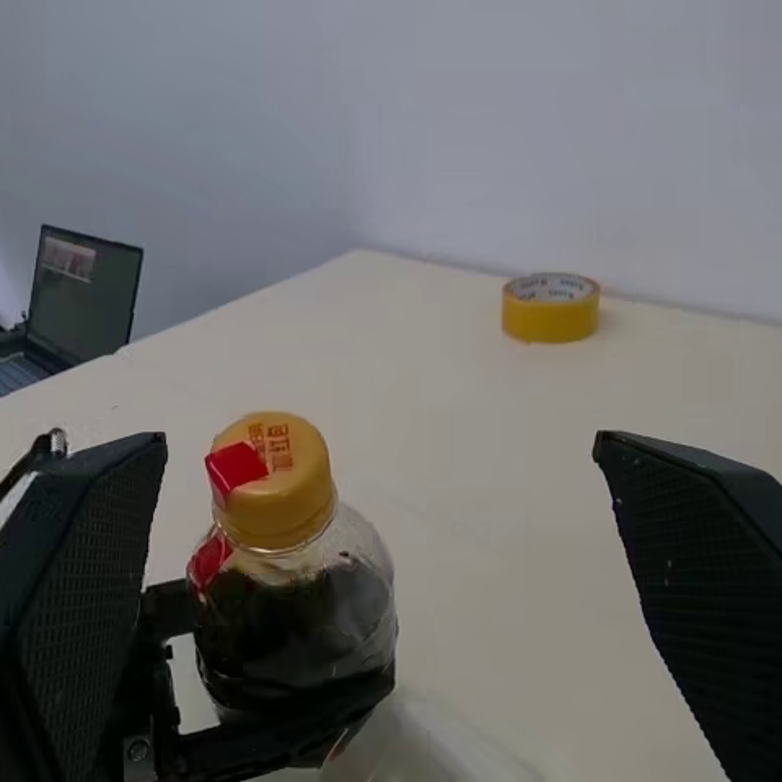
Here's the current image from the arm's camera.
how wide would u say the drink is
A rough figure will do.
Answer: 6 cm
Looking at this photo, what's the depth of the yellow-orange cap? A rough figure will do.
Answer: 15 cm
